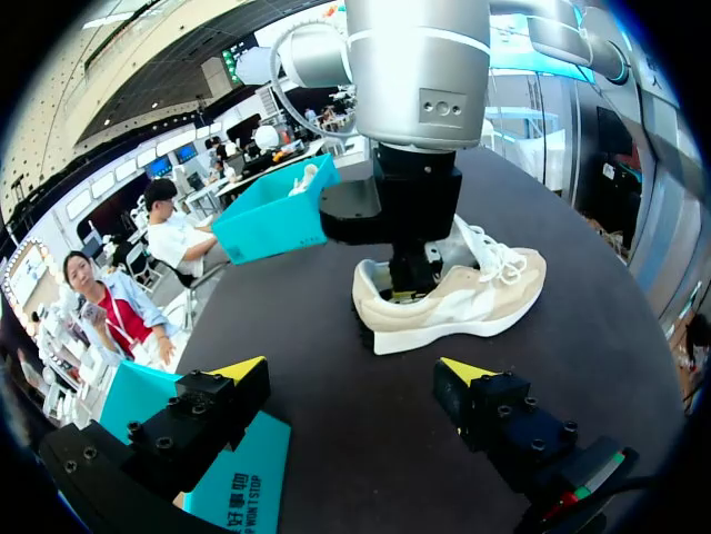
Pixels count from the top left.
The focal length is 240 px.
The Euclidean distance from point [370, 183] to the shoe at pixel [473, 300] measures 17.5 cm.
The shoe at pixel [473, 300] sits 24.7 cm from the camera.
Measured from the camera, point [370, 183] is 20.7 cm away.
Measured from the camera, the farther of point [339, 158] and point [340, 347] is point [339, 158].
As for point [182, 436] and point [332, 329], the farther away is point [332, 329].
Seen from the camera, point [243, 94] lies at a depth of 514.3 cm.
The z-distance from the camera to point [232, 166] is 224.3 cm.
